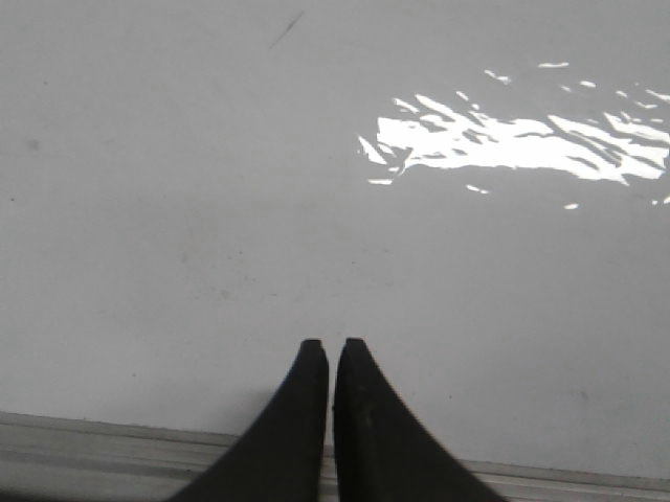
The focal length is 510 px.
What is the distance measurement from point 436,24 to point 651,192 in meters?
0.087

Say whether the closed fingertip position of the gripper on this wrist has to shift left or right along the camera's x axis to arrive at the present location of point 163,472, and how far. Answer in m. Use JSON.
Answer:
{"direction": "left", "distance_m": 0.043}

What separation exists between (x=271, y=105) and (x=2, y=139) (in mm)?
84

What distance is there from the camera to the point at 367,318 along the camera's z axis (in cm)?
15.4

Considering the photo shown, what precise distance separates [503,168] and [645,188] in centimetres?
4.5

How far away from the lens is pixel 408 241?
0.159m

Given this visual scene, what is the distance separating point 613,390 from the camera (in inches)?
5.90

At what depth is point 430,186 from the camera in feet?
0.532

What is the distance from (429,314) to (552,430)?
46mm

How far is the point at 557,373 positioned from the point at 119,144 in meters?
0.148

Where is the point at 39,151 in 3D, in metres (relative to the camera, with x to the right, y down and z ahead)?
(-0.092, -0.024, 0.161)

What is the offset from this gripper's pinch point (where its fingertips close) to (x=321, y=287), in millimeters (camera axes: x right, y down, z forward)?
(-4, -16, 38)

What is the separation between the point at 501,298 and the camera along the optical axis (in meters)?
0.157

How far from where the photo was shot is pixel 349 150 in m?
0.161

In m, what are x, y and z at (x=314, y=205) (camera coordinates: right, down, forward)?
(-0.006, -0.008, 0.157)

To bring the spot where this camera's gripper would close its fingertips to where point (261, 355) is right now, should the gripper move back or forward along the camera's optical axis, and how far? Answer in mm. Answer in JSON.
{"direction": "forward", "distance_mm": 32}

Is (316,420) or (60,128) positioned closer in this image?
(316,420)

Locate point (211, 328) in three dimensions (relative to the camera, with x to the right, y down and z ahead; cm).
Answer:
(-3.6, 2.9, 15.0)

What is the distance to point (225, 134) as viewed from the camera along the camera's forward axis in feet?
0.529

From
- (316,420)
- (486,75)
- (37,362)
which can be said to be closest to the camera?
(316,420)

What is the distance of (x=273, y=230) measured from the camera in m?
0.155

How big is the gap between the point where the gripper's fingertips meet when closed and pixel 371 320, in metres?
0.039

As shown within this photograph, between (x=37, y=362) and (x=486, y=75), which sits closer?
(x=37, y=362)

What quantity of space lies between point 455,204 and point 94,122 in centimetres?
11.6

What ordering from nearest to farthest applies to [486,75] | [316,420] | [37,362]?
[316,420], [37,362], [486,75]

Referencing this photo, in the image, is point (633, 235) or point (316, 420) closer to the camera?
point (316, 420)

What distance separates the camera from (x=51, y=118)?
0.537ft
